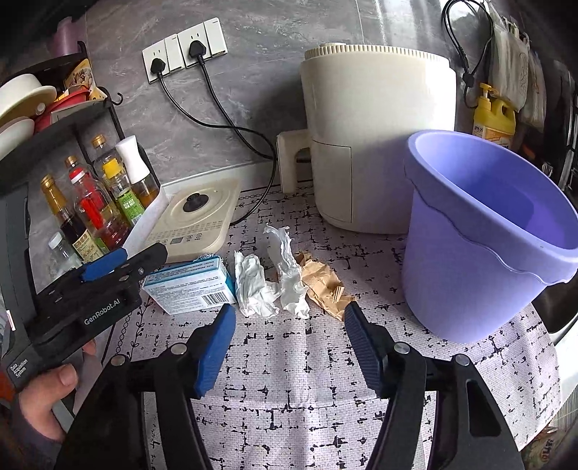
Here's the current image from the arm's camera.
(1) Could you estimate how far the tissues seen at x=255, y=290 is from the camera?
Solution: 23.0 cm
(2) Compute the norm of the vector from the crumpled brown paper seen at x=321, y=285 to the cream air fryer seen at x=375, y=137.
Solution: 16.9 cm
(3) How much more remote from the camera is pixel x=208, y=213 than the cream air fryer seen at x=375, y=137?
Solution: 17.0 cm
